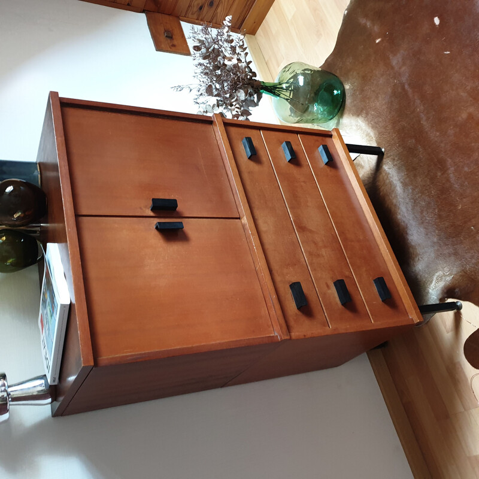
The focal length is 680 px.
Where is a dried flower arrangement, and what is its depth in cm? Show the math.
Pixel: (226, 74)
Endpoints: (192, 26), (249, 114)
Apparent size = √((249 − 192)² + (114 − 26)²) = 105 px
Physical size ≈ 39.7 cm
Depth = focal length × physical size ÷ apparent size = 680 × 39.7 ÷ 105 = 257.1 cm
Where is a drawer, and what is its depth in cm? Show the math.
Pixel: (276, 234)
Endpoints: (240, 126), (312, 335)
Apparent size = √((312 − 240)² + (335 − 126)²) = 221 px
Physical size ≈ 71.5 cm
Depth = focal length × physical size ÷ apparent size = 680 × 71.5 ÷ 221 = 220.0 cm
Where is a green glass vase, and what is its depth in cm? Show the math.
Pixel: (305, 94)
Endpoints: (260, 88), (343, 99)
Apparent size = √((343 − 260)² + (99 − 88)²) = 84 px
Physical size ≈ 34.0 cm
Depth = focal length × physical size ÷ apparent size = 680 × 34.0 ÷ 84 = 275.2 cm
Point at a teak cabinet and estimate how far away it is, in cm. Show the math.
Pixel: (208, 251)
Endpoints: (49, 221), (411, 296)
Apparent size = √((411 − 49)² + (296 − 221)²) = 370 px
Physical size ≈ 114.4 cm
Depth = focal length × physical size ÷ apparent size = 680 × 114.4 ÷ 370 = 210.2 cm
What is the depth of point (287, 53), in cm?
345.8
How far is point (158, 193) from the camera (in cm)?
211.8
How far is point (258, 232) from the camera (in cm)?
219.6
